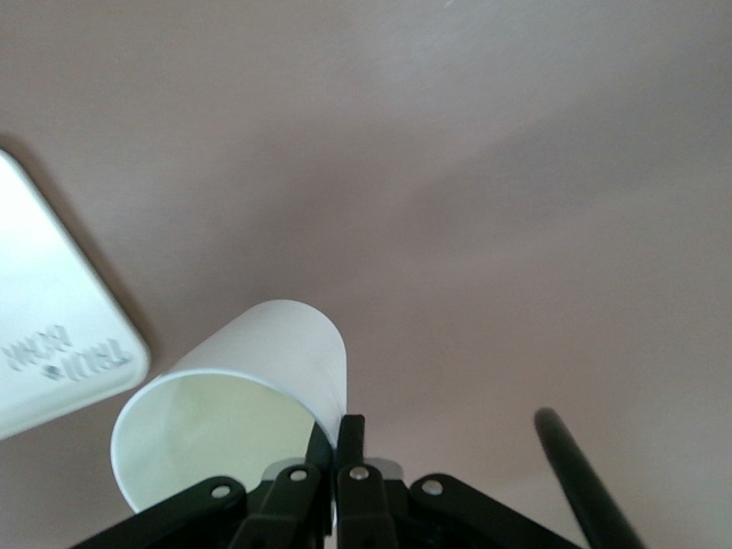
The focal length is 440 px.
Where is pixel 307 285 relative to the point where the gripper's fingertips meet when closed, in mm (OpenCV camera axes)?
(-38, -53, 187)

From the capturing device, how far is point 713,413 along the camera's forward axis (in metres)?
0.393

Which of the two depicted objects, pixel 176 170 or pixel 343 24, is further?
pixel 176 170

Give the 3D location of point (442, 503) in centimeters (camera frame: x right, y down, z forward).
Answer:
(1.7, 5.3, 10.2)

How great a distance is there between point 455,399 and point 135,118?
0.336 metres

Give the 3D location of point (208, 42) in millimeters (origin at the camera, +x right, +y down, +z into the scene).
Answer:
(-105, -153, 288)

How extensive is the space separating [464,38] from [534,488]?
0.402 metres

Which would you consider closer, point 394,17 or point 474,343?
point 394,17

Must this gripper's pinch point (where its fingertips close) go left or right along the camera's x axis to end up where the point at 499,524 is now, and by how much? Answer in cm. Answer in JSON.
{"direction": "right", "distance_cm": 3.9}

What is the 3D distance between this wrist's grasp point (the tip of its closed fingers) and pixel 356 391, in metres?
0.228

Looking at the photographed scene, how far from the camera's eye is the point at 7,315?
0.360 metres

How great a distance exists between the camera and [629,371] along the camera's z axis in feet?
1.238

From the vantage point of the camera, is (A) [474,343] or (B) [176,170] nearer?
(B) [176,170]

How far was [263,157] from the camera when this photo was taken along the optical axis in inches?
12.40

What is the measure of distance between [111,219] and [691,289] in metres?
0.455

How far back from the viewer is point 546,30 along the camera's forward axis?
0.282m

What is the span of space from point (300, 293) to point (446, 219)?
12.8 cm

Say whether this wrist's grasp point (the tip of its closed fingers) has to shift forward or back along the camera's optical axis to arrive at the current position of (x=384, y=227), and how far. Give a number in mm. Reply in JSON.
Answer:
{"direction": "forward", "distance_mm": 169}

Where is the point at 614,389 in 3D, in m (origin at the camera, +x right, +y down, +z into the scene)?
(0.215, 0.099, 0.384)

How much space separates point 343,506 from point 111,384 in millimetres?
356

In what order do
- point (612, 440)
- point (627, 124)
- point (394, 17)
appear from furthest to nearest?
point (612, 440) > point (627, 124) > point (394, 17)

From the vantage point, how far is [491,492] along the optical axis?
43.1 centimetres

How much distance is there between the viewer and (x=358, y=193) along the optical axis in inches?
12.74

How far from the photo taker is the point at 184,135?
12.20 inches

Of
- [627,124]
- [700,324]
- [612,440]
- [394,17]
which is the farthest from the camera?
[612,440]

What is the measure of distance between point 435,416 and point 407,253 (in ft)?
0.519

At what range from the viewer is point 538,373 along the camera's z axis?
379 millimetres
